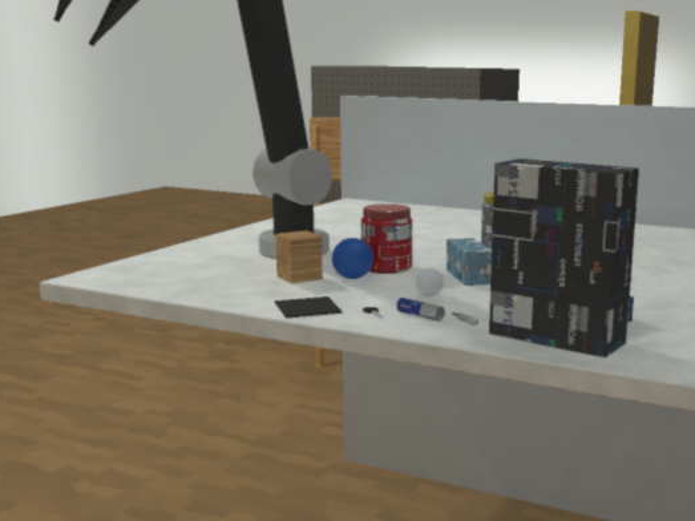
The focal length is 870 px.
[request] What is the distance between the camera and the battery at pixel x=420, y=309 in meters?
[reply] 1.18 m.
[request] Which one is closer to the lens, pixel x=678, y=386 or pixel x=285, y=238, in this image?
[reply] Pixel x=678, y=386.
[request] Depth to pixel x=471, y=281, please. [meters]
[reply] 1.35 m.
